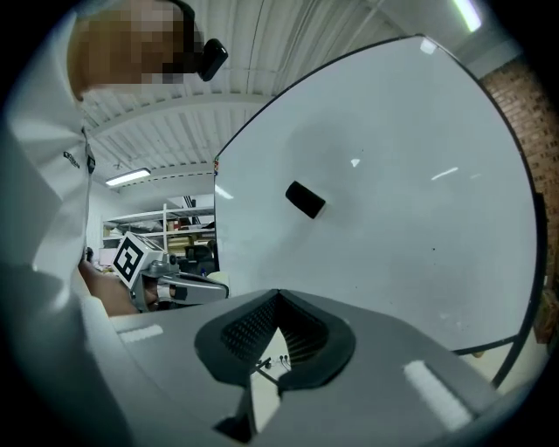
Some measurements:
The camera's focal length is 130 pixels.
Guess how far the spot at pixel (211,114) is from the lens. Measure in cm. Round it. ~147 cm.
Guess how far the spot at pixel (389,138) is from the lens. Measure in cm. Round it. ~21 cm.
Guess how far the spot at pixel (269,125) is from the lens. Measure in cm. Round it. ~46 cm.
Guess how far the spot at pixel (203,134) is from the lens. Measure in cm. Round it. ~183 cm.
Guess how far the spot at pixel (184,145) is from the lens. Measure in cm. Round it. ~194 cm.
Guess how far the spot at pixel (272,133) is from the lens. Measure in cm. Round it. ~44 cm.
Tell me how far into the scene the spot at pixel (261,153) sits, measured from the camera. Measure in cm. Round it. ~48 cm.
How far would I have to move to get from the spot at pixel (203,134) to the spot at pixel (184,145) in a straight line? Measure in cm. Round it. ~50 cm.
